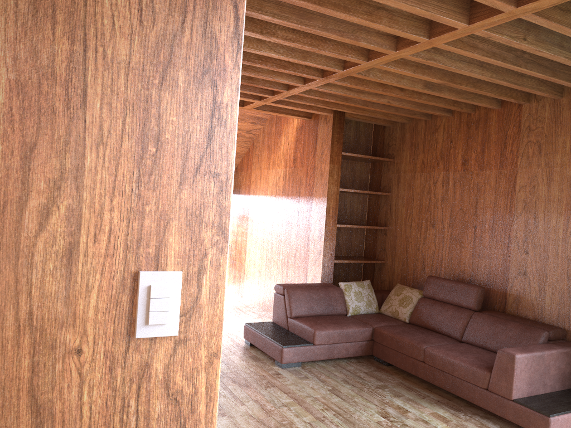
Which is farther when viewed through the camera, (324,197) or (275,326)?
(324,197)

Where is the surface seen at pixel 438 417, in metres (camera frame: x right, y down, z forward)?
(0.95, 1.32, 3.24)

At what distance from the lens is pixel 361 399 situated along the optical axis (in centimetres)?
345

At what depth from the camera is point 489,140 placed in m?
4.37

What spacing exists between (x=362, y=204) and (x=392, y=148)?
0.75 meters

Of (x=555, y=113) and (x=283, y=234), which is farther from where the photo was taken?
(x=283, y=234)

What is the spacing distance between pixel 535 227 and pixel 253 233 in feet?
12.0

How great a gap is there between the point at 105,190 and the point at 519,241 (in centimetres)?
387

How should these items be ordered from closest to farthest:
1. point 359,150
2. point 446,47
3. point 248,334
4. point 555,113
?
point 446,47
point 555,113
point 248,334
point 359,150

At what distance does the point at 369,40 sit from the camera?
290 centimetres

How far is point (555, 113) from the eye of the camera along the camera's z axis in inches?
151

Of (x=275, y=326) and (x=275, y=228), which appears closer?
(x=275, y=326)

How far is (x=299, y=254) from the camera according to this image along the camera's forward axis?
5.53 m

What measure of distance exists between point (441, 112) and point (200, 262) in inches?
165

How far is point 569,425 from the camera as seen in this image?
9.89 ft

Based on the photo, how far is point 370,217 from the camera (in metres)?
5.81

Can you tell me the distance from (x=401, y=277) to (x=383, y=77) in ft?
7.84

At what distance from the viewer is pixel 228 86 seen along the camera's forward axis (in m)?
0.99

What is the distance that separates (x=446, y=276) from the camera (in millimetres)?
4734

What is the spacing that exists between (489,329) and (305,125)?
115 inches

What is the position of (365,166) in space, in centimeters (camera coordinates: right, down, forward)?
(85, -59, 583)

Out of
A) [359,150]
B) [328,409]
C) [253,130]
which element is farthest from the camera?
[253,130]

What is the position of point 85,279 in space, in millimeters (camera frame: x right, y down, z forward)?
(-371, 112, 880)
